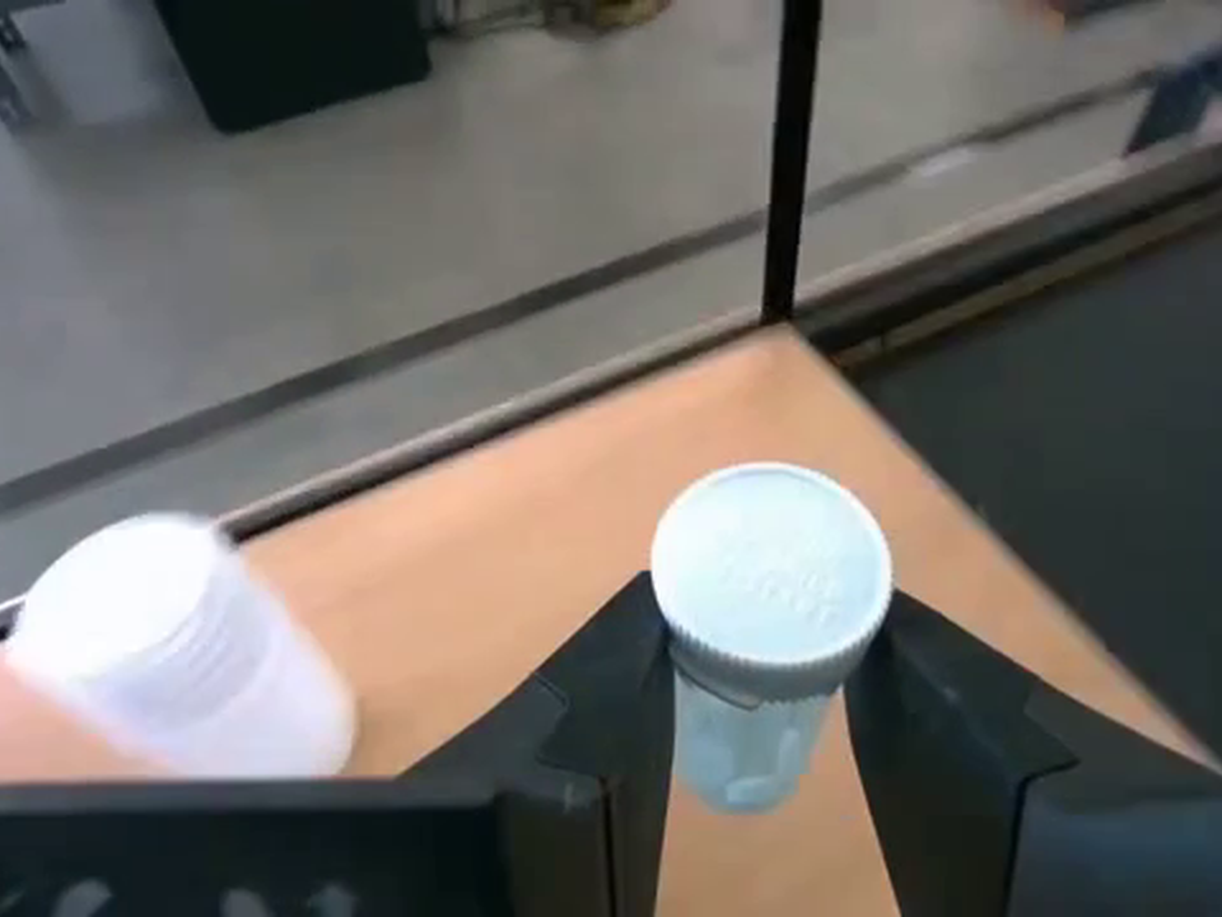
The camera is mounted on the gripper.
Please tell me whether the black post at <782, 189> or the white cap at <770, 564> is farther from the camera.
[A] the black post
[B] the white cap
A
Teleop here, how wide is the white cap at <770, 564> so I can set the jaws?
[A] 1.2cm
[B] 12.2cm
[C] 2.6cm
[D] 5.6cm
C
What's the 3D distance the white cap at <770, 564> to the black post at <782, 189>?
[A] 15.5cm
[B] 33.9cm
A
